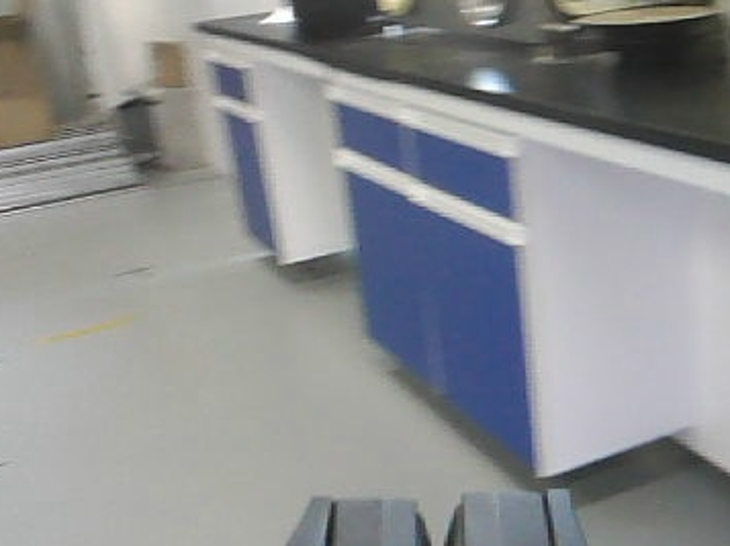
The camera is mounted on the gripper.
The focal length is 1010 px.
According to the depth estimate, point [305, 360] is 2.48 m from the camera.
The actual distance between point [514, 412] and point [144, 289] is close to 1.71 m.
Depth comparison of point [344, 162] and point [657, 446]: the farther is point [344, 162].
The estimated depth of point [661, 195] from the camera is 1.63 m.
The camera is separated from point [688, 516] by 1.67 m.
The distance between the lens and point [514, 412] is 1.75 m.
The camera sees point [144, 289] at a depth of 3.16 m.
